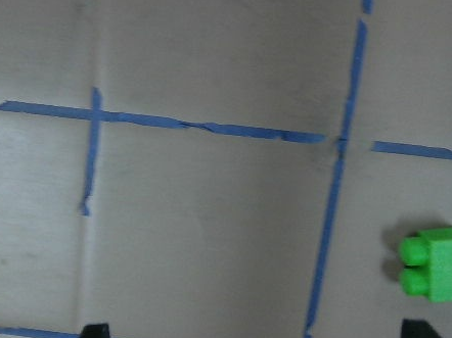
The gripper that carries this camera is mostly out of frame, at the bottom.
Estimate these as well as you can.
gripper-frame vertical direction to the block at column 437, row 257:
down
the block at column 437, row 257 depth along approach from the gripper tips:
27.6 centimeters
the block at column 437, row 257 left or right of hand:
right
